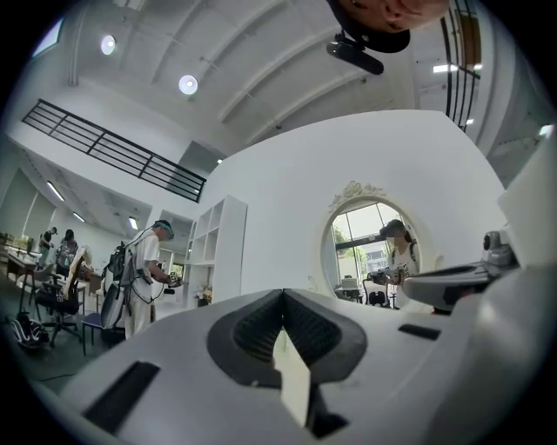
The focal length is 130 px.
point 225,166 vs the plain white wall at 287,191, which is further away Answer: point 225,166
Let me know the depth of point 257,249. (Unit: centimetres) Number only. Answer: 101.8
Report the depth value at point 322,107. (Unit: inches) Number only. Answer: 121.7
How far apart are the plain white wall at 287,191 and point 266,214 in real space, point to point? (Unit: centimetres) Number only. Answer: 25.3
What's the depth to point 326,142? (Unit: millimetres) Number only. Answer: 904
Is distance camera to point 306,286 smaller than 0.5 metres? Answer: no
